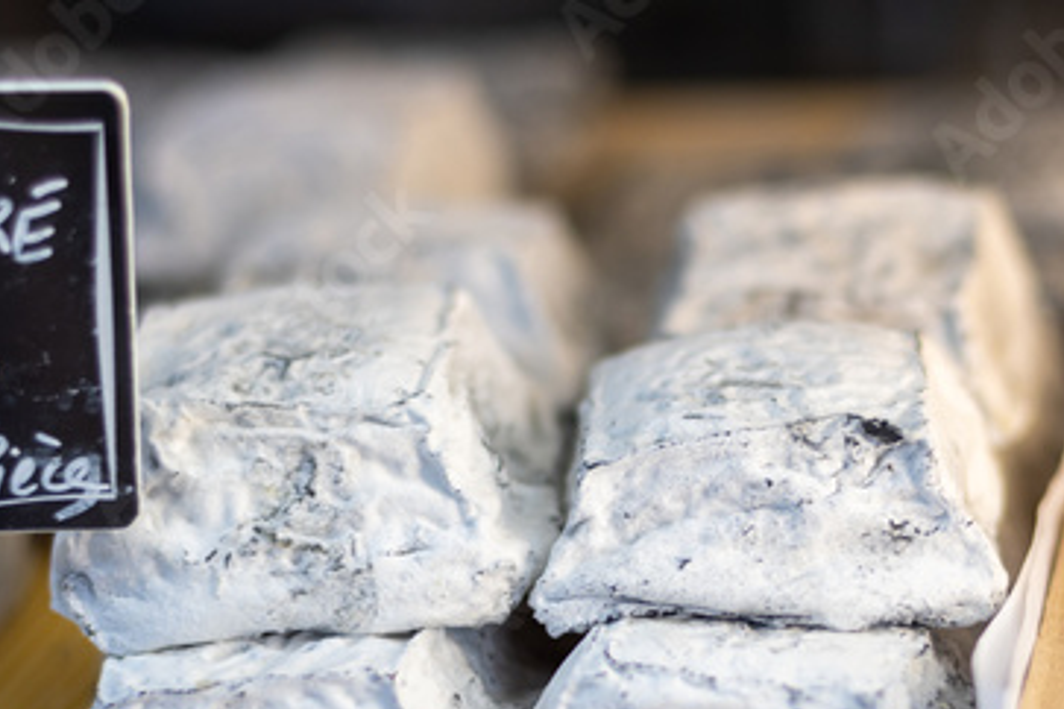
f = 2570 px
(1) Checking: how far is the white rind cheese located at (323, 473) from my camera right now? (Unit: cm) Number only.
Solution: 48.0
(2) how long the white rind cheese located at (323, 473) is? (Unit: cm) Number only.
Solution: 9.7
